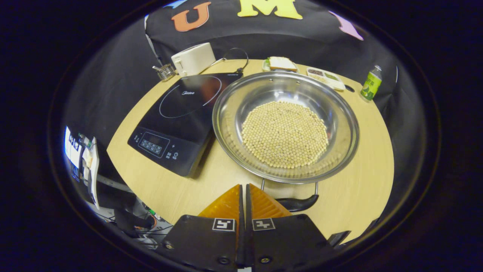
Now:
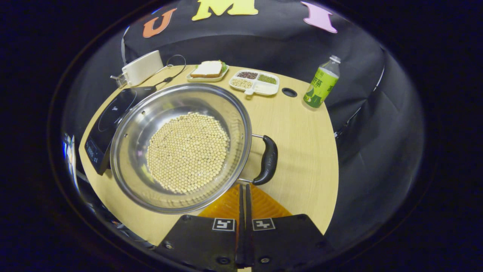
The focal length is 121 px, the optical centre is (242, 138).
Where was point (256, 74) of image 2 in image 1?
[321, 72]
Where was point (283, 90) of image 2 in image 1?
[344, 86]
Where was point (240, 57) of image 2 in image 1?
[294, 56]
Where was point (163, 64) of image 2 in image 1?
[216, 57]
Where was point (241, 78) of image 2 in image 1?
[314, 74]
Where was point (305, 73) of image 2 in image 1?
[346, 71]
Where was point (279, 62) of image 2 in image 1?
[327, 61]
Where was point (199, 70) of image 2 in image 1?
[273, 63]
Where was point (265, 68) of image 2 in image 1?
[316, 66]
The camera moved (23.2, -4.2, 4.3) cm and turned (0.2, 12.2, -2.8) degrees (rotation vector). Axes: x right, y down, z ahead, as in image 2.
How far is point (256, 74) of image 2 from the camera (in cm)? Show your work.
Same point in image 1: (321, 72)
Lens distortion: too large to triangulate
Depth ≈ 40.7 cm
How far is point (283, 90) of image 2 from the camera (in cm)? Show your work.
Same point in image 1: (344, 86)
Lens distortion: too large to triangulate
Depth ≈ 37.4 cm
